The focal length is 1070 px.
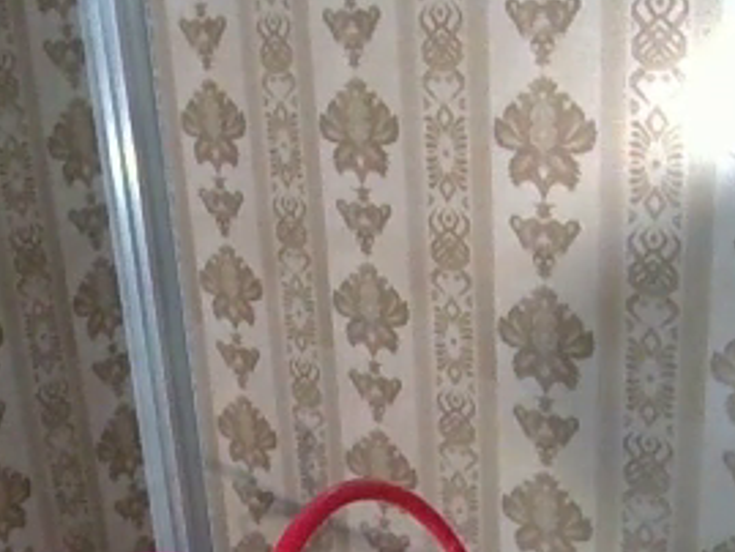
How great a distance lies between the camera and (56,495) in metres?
0.881

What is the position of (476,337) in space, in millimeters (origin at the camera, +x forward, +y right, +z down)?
(759, 74, 43)

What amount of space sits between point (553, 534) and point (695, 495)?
112 mm

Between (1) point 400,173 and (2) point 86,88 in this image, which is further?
(2) point 86,88

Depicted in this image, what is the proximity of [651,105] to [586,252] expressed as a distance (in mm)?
100

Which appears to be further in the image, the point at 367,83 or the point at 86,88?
the point at 86,88

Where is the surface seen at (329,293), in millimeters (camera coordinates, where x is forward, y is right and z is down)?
(828, -31, 14)

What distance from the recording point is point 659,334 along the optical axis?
679 mm

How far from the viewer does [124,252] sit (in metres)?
0.897

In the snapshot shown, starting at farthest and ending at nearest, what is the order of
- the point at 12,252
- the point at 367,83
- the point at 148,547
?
the point at 148,547 → the point at 12,252 → the point at 367,83

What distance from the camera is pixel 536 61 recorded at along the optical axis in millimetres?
677

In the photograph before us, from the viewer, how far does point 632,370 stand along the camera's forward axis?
2.282ft

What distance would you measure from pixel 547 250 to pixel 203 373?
1.187 feet

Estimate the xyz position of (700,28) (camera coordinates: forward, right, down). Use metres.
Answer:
(0.616, 0.178, -0.133)

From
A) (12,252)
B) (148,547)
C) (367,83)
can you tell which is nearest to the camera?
(367,83)

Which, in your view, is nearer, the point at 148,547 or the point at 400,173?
the point at 400,173

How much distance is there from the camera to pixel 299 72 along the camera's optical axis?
78.4cm

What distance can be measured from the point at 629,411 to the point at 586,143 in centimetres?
17.3

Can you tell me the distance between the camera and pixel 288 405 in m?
0.889

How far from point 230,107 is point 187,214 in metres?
0.109

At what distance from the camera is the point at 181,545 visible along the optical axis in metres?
0.979

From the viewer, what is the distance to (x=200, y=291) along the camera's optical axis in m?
0.912

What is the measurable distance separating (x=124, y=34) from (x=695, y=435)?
0.513 metres
